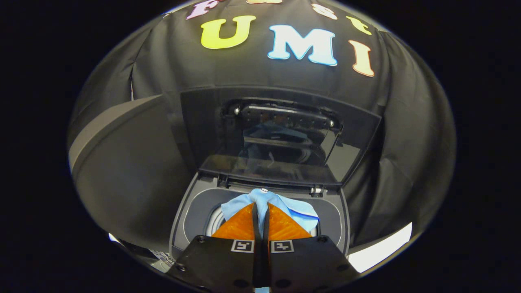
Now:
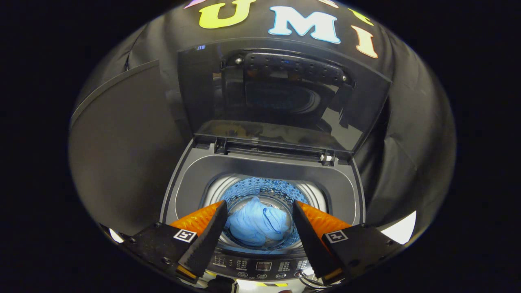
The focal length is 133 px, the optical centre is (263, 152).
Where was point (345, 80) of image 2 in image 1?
[332, 125]
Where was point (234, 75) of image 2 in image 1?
[233, 123]
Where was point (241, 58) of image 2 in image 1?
[239, 109]
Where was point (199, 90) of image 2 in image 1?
[203, 132]
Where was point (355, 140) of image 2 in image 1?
[345, 171]
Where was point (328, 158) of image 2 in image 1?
[317, 190]
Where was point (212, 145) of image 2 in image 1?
[215, 179]
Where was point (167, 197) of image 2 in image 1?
[176, 220]
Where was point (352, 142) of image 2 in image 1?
[342, 173]
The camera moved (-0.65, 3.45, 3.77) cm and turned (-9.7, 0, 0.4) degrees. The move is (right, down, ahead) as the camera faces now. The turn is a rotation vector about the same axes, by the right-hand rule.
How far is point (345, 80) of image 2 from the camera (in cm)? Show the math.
Same point in image 1: (332, 125)
Lens distortion: too large to triangulate
Depth by eye ≈ 13.1 cm
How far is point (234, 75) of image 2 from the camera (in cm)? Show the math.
Same point in image 1: (233, 123)
Lens distortion: too large to triangulate
Depth by eye ≈ 14.8 cm
